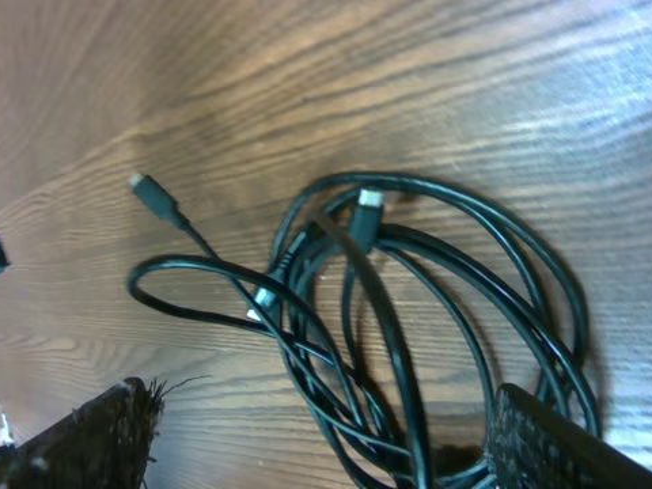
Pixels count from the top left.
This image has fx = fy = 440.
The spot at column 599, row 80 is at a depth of 13.4 centimetres.
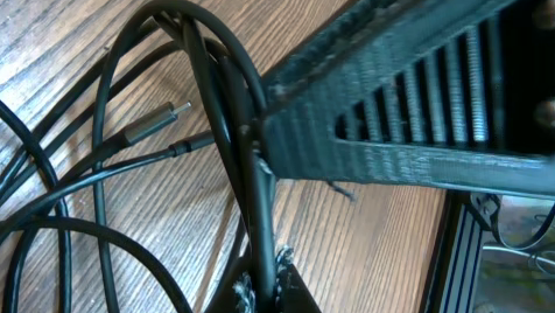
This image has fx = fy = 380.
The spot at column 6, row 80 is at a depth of 16.7 centimetres.
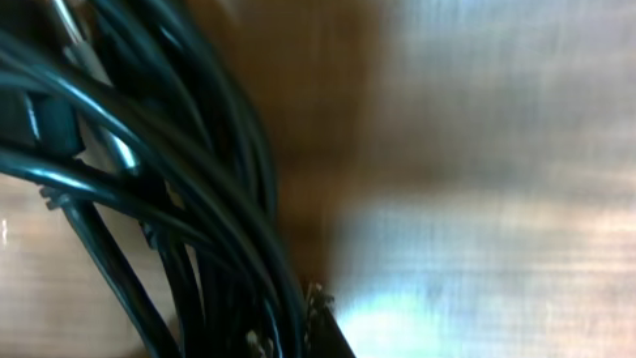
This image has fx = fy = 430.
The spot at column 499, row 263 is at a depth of 9.2 centimetres.
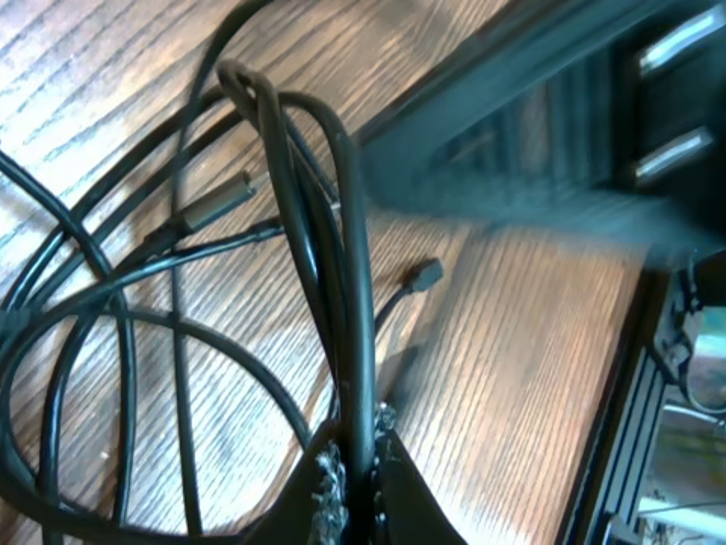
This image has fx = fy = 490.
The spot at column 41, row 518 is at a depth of 14.9 centimetres.
